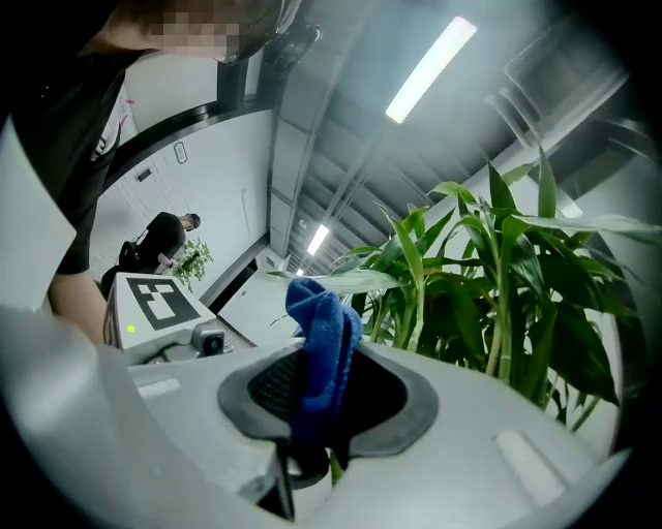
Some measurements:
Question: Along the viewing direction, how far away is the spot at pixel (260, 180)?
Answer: 2734 mm

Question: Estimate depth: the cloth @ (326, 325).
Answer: 84 mm

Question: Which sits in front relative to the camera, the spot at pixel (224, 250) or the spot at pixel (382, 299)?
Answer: the spot at pixel (382, 299)

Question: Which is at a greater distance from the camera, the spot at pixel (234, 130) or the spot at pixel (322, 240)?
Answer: the spot at pixel (322, 240)

